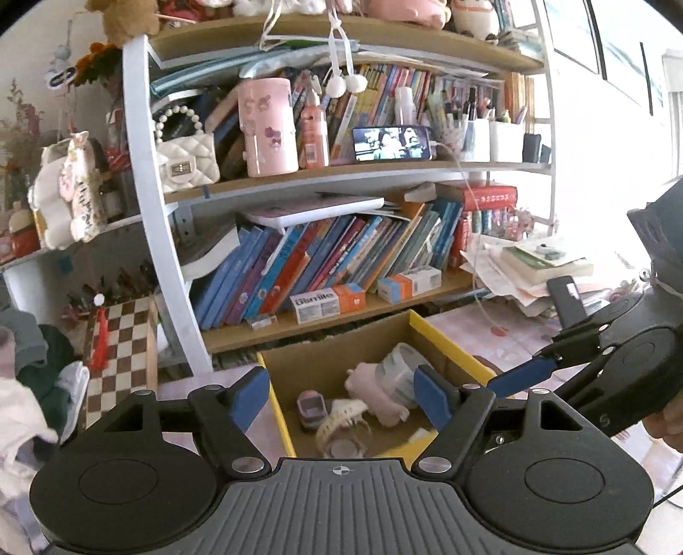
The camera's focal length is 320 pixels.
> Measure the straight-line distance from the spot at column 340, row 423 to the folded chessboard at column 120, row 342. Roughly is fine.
41 cm
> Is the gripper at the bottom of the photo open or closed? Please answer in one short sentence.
The gripper is open.
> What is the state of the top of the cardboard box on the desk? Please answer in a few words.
Open at the top.
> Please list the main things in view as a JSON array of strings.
["gripper", "second robotic device", "cardboard box", "shelving unit", "books", "smartphone with lit screen", "pink cylindrical container", "pink pump bottle", "white quilted handbag", "checkered board", "plush toys", "pens", "papers", "clothes", "hand"]
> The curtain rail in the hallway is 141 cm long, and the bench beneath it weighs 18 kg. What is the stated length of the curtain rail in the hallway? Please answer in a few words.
141 cm
